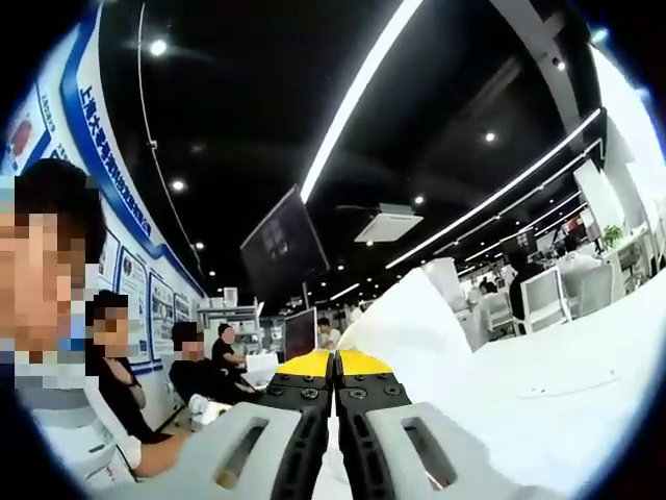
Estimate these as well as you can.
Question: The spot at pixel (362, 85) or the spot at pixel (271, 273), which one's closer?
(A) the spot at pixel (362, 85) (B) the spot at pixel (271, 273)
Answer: (B)

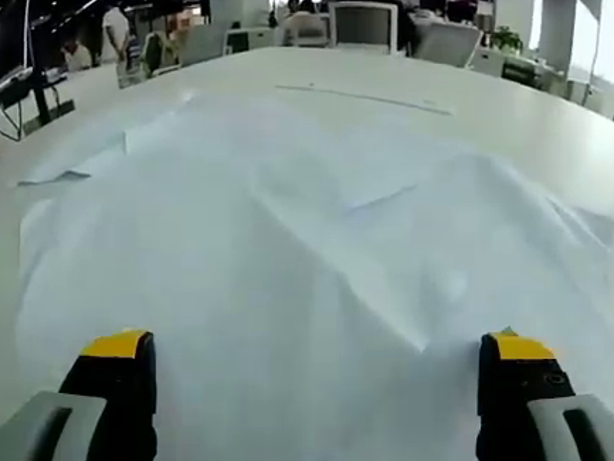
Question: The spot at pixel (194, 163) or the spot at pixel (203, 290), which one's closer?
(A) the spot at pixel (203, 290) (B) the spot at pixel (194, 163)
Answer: (A)

